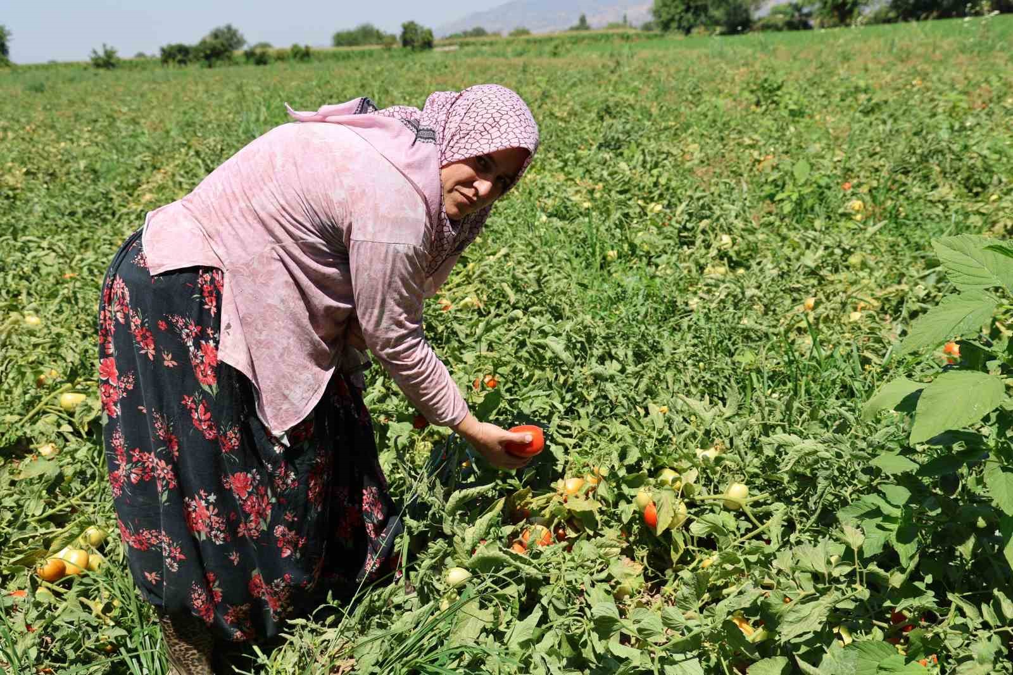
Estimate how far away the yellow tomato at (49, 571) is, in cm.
196.0
